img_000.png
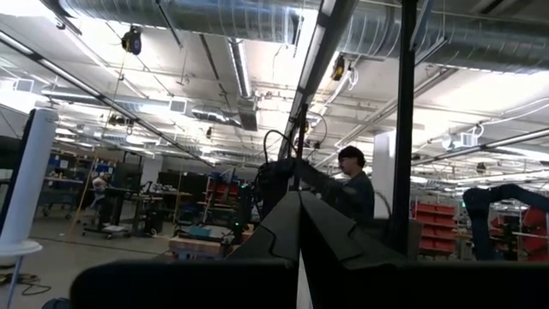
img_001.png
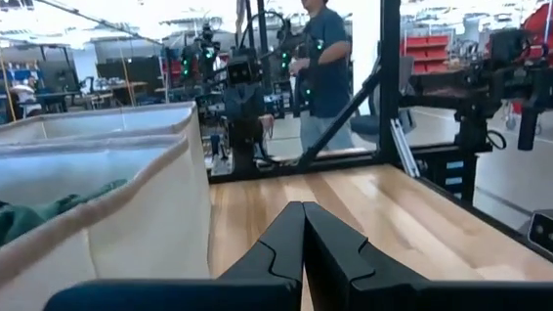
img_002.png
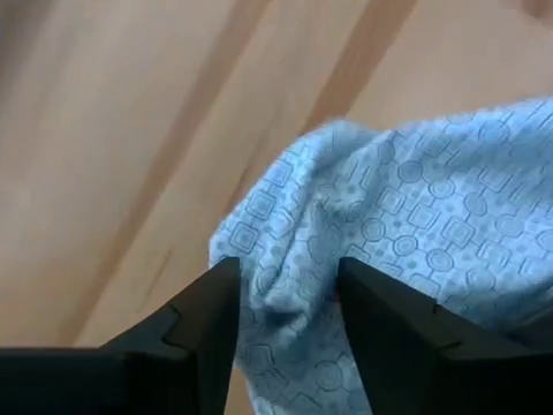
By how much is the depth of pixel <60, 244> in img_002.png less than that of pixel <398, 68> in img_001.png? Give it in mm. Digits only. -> 598
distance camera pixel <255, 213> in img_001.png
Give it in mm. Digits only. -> 582
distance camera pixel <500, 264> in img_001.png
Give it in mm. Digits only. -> 388
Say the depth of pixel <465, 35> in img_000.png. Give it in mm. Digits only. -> 1870
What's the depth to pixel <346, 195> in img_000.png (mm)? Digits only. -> 601
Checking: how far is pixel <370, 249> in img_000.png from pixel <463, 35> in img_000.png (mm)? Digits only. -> 2358
